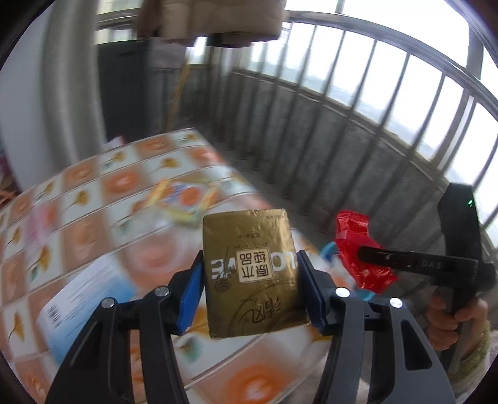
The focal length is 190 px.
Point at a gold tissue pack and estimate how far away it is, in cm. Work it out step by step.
Position in the image: (252, 273)
Edge pixels: (205, 276), (297, 267)
Size in pixels = sqrt((297 - 205)**2 + (276 - 267)**2) = 92 px
Physical size ~ 5.0 cm
Distance from the camera = focal length * physical size / size in pixels = 190 * 5.0 / 92 = 10.3 cm
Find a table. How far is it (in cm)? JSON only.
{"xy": [93, 199], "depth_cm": 25.7}
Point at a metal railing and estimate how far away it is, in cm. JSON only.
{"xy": [373, 124], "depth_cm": 59.7}
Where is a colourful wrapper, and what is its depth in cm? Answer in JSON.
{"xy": [184, 199], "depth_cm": 30.3}
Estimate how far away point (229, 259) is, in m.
0.099
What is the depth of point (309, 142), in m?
0.897
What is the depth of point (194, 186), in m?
0.330
